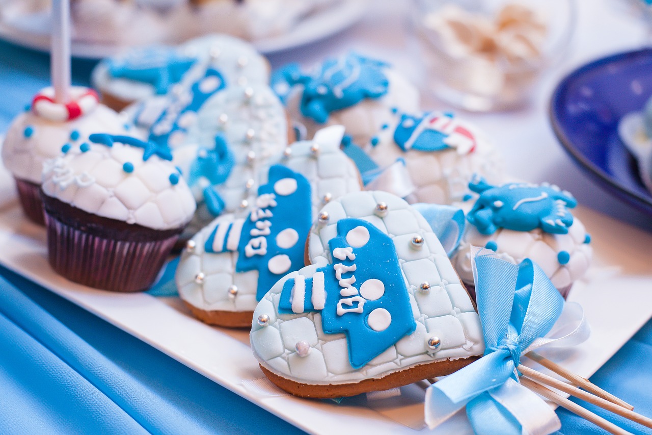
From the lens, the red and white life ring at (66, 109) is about 17 inches away.
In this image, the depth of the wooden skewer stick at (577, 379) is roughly 14 inches.
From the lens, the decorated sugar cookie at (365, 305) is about 14 inches away.
